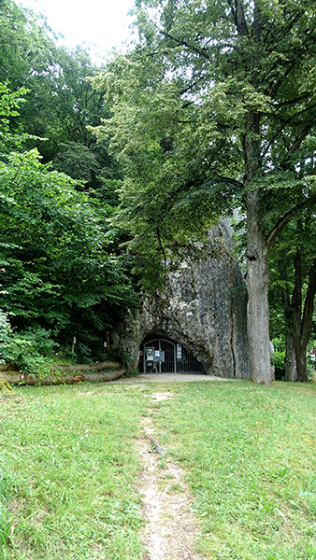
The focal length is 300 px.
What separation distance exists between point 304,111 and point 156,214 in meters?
5.28

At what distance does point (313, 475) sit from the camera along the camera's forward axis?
10.4 feet

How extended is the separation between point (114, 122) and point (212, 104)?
3.52 metres

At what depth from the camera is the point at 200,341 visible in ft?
50.4

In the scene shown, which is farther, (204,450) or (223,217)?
(223,217)

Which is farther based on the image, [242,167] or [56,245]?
[242,167]

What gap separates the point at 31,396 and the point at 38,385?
5.73 feet

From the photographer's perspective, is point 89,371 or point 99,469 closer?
point 99,469

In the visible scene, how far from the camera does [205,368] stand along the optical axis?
16141 millimetres

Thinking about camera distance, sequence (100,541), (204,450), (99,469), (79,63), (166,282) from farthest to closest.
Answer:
(79,63)
(166,282)
(204,450)
(99,469)
(100,541)

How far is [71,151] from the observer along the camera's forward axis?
14.2 metres

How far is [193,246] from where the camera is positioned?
15031 mm

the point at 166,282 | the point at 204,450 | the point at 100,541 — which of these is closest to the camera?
the point at 100,541

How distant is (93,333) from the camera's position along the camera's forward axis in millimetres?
11555

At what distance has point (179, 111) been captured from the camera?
7.83 m

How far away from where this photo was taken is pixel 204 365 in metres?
16.2

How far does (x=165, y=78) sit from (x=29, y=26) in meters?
13.2

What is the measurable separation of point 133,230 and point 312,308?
863 centimetres

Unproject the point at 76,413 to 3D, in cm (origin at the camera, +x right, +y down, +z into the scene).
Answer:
(-120, 196, 438)

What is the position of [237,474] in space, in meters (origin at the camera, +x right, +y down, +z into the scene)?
(0.83, 2.05, 3.14)

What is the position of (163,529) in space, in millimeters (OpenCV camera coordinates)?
(43, 2097, 2504)

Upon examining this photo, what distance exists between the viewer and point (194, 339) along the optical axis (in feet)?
50.4

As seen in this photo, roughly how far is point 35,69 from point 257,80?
14819mm
